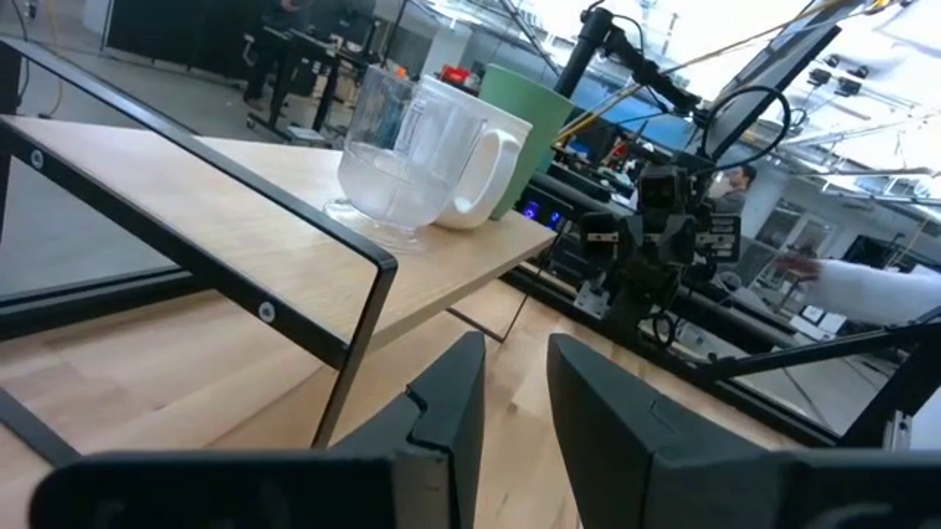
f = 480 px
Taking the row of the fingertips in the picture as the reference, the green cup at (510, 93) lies above it.
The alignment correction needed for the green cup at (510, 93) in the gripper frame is 1.9 centimeters to the right and 5.8 centimeters up.
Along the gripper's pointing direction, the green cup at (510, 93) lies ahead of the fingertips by 32.5 centimeters.
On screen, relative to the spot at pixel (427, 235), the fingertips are lower.
